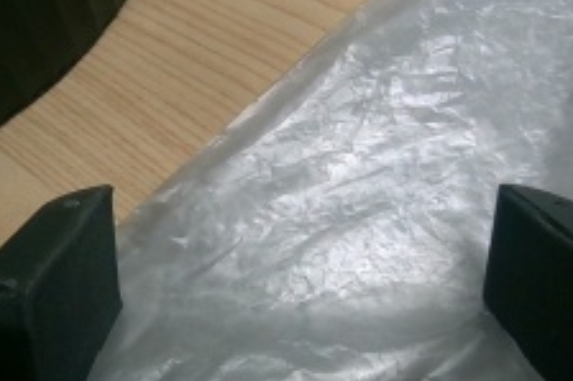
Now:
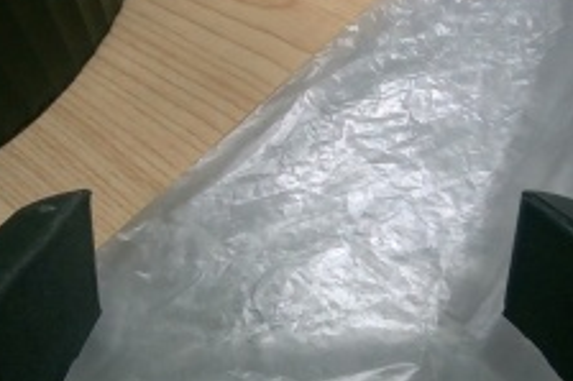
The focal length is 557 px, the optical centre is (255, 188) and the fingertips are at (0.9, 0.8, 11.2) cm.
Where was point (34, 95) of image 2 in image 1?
[56, 57]
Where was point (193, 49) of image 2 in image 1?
[222, 11]
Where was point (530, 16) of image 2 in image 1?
out of view
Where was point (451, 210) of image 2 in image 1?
[507, 170]
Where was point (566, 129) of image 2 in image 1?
out of view
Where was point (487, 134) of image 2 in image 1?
[541, 90]
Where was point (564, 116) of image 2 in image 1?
out of view
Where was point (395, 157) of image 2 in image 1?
[446, 115]
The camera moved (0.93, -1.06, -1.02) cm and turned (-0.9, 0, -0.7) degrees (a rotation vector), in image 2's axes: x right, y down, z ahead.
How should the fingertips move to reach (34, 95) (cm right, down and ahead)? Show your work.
Same point in image 1: (56, 57)
Lens distortion: small
Without the rotation = (56, 57) rotated by (0.9, 0, 0.7) degrees = (57, 45)
Parallax in y = 45 − 95 = -50 px
Pixels from centre = 45 − 188 = -143 px
Depth = (focal length × move down − pixels from centre × move ahead) ÷ parallax = (557 × (-1.06) − (-143) × (-1.02)) ÷ (-50) = (-590.42 − 145.86) ÷ (-50) = -736.28 ÷ (-50) = 14.7 cm
Right of the camera = (x − centre x) × depth ÷ focal length = (34 − 255) × 14.7 ÷ 557 = -5.8 cm
Down from the camera = (y − centre y) × depth ÷ focal length = (95 − 188) × 14.7 ÷ 557 = -2.5 cm
From the fingertips = (right, down, depth) − fingertips = (-5.8, -2.5, 14.7) − (0.9, 0.8, 11.2) = (-6.7, -3.3, 3.5) cm
Between the fingers? no
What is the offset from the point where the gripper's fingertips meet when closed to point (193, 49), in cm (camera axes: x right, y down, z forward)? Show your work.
Same point in image 1: (222, 11)
Lens distortion: small
Without the rotation = (222, 11) rotated by (0.9, 0, 0.7) degrees = (224, 1)
Parallax in y = 1 − 49 = -48 px
Pixels from centre = 1 − 188 = -187 px
Depth = (focal length × move down − pixels from centre × move ahead) ÷ parallax = (557 × (-1.06) − (-187) × (-1.02)) ÷ (-48) = (-590.42 − 190.74) ÷ (-48) = -781.16 ÷ (-48) = 16.3 cm
Right of the camera = (x − centre x) × depth ÷ focal length = (193 − 255) × 16.3 ÷ 557 = -1.8 cm
Down from the camera = (y − centre y) × depth ÷ focal length = (49 − 188) × 16.3 ÷ 557 = -4.1 cm
From the fingertips = (right, down, depth) − fingertips = (-1.8, -4.1, 16.3) − (0.9, 0.8, 11.2) = (-2.7, -4.9, 5.1) cm
Between the fingers? no
